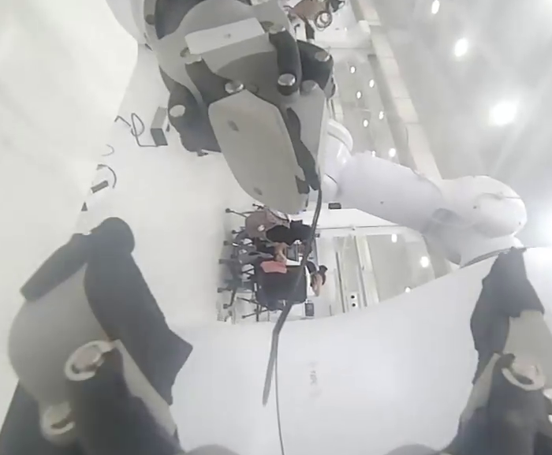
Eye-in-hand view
- the spot at pixel (391, 102) distance from viewpoint (centimeters): 543.1
- distance from camera to the spot at pixel (410, 429) (centimeters): 31.9
- dist the spot at pixel (272, 56) to the spot at pixel (221, 329) (centimeters): 35.5
